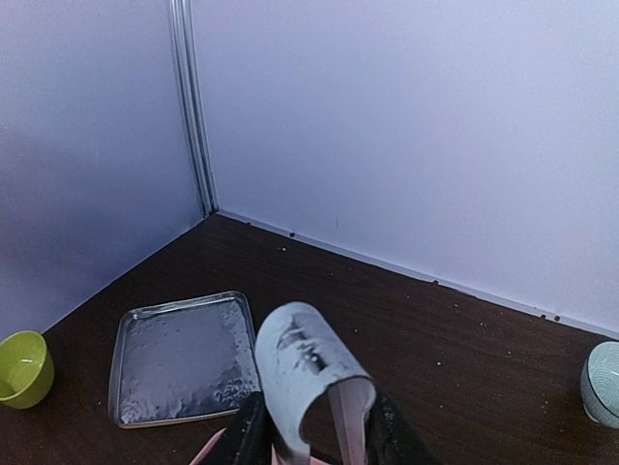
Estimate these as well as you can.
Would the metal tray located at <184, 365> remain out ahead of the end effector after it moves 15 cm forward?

yes

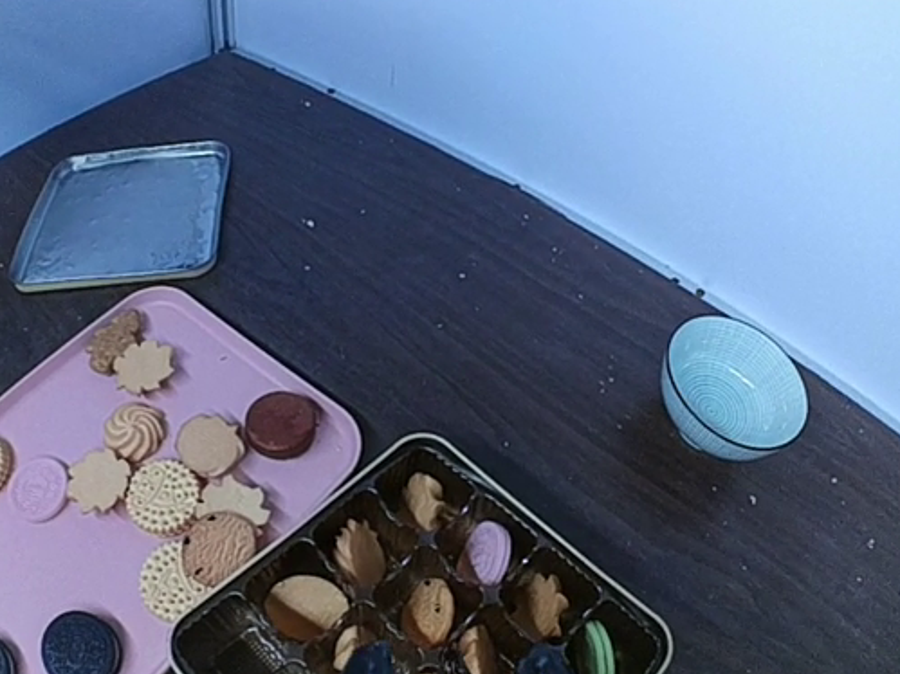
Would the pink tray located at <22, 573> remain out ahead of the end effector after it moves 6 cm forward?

yes

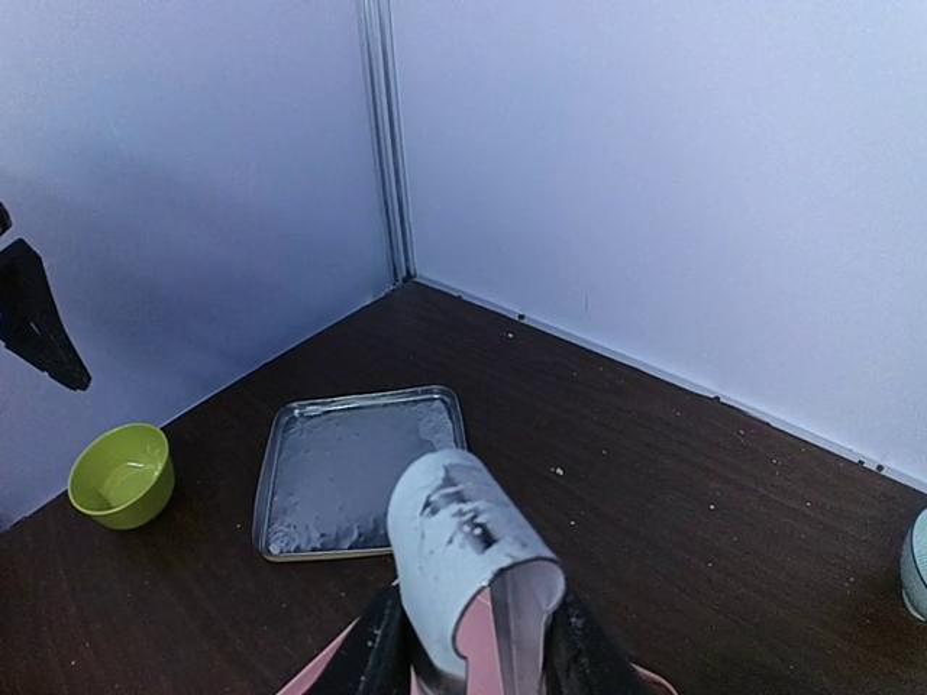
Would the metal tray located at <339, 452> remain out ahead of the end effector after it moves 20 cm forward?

yes

